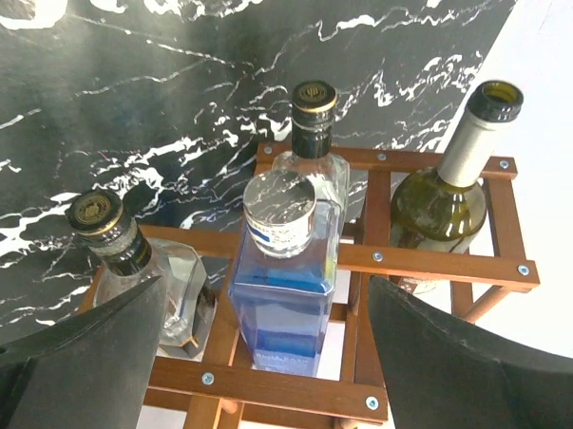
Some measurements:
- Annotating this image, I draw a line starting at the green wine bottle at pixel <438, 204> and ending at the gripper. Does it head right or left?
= left
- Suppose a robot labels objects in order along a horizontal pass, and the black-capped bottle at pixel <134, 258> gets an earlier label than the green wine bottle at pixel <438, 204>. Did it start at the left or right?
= left
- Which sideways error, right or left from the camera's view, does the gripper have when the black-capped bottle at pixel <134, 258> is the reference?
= right
